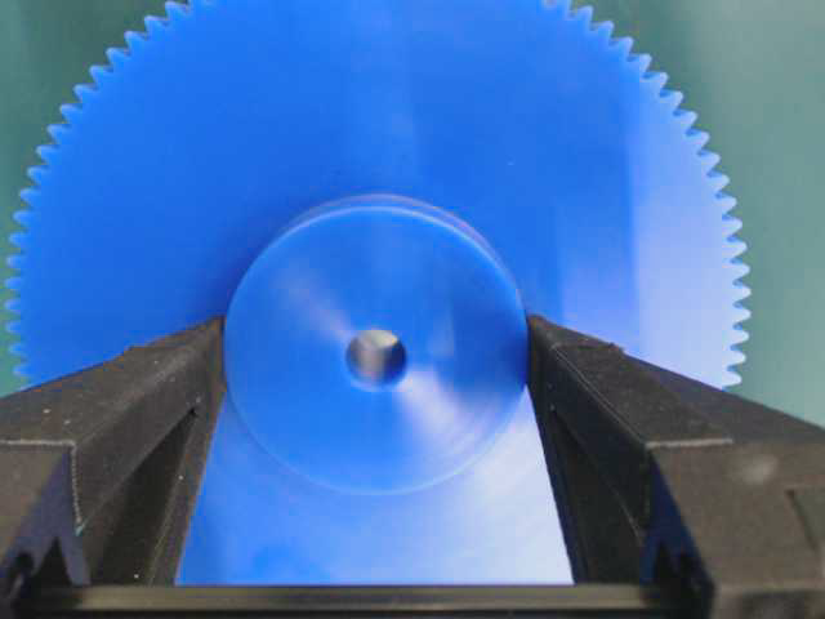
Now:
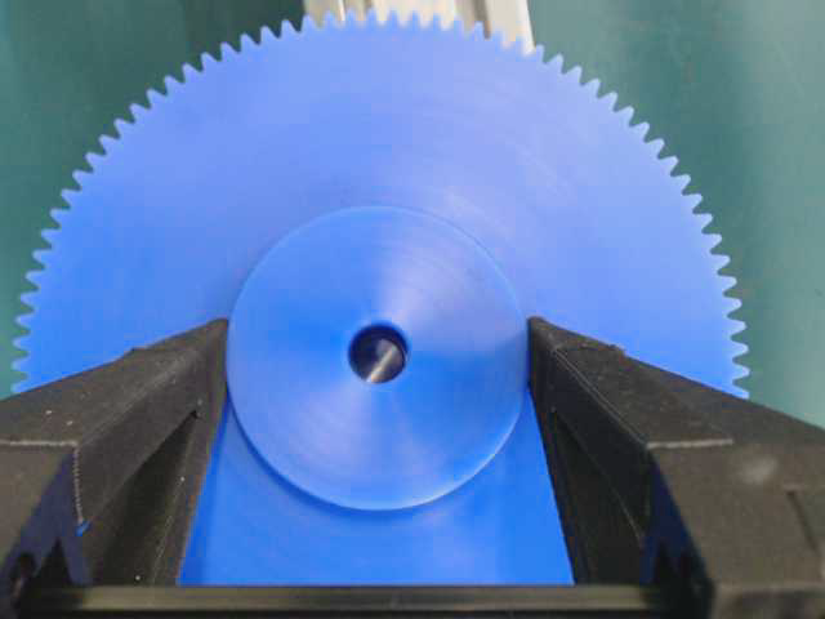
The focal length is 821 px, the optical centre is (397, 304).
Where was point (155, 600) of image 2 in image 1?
on the gripper
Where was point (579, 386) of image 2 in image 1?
on the gripper
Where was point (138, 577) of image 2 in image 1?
on the gripper
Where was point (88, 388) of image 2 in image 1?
on the gripper
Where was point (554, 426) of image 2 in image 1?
on the gripper
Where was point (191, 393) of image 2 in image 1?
on the gripper
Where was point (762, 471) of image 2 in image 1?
on the gripper
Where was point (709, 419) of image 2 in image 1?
on the gripper
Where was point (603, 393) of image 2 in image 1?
on the gripper
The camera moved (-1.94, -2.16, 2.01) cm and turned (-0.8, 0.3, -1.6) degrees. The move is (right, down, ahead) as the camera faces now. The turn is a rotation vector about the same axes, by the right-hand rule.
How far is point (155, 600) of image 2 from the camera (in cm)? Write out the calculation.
Same point in image 1: it moves with the camera, so can't triangulate
Depth by eye ≈ 8.3 cm
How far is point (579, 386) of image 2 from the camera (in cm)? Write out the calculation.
Same point in image 1: it moves with the camera, so can't triangulate
Depth by eye ≈ 12.2 cm
